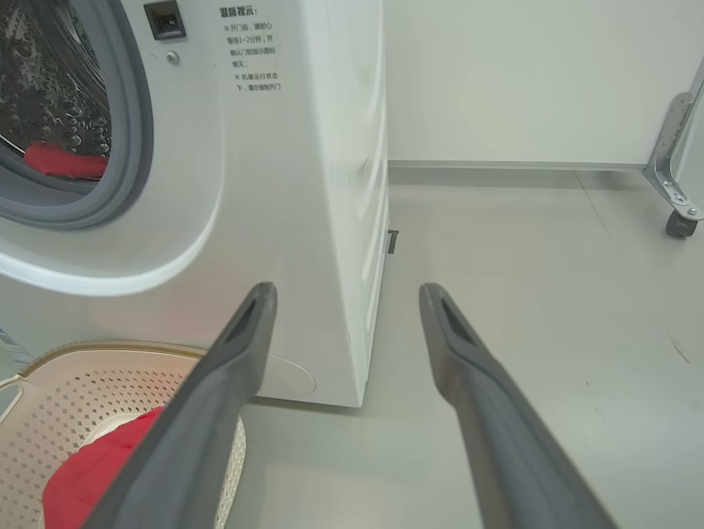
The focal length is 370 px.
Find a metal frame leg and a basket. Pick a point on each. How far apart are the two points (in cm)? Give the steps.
Metal frame leg: at (688, 214), depth ≈ 62.6 cm
Basket: at (97, 382), depth ≈ 45.4 cm
Difference in the image plane ≈ 96.1 cm
Depth difference = 62.6 - 45.4 = 17.2 cm
Total distance = √(difference in the image plane² + depth difference²) = √(96.1² + 17.2²) = 97.6 cm
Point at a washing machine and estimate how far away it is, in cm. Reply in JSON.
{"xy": [209, 90], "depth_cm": 22.7}
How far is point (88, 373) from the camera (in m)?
0.446
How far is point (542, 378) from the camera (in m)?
0.478
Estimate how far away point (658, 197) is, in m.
0.757
